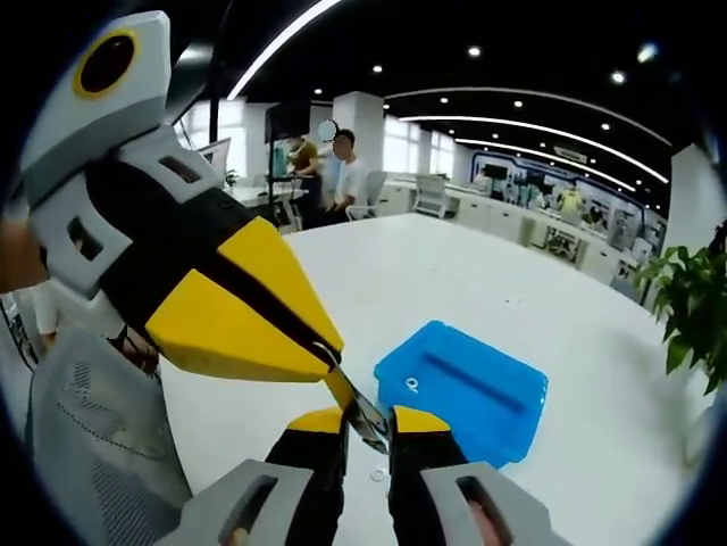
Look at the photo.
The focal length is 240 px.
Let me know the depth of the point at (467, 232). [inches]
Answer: 36.8 in
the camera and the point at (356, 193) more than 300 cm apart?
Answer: No
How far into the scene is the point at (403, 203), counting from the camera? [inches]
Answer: 116.2 in
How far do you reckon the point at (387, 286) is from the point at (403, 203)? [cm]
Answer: 273.5 cm
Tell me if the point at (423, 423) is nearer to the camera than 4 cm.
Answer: No
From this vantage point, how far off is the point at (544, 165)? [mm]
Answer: 3755 mm
